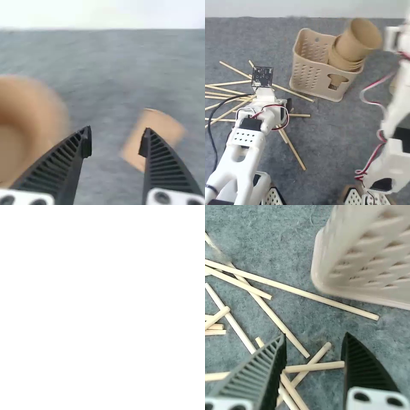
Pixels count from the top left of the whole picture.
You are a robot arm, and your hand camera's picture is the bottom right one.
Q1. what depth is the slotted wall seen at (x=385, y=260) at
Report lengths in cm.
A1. 13.4 centimetres

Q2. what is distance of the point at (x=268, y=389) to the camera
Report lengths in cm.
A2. 9.2 centimetres

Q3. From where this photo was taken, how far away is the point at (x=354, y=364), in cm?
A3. 9.9 centimetres

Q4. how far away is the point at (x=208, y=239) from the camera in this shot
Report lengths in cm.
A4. 21.8 centimetres

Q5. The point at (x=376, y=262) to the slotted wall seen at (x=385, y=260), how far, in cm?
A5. 0.7 centimetres

